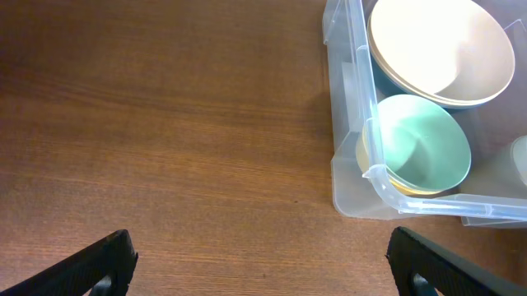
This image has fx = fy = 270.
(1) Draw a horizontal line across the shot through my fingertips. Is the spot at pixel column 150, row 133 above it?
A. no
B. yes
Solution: B
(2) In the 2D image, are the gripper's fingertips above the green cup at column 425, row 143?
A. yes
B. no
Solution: B
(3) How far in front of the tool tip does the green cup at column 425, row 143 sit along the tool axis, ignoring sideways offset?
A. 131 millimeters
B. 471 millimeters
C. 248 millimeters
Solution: C
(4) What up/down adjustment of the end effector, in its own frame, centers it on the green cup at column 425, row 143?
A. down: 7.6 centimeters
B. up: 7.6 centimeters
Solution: A
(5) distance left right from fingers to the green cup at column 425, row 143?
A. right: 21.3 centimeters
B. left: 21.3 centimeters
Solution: A
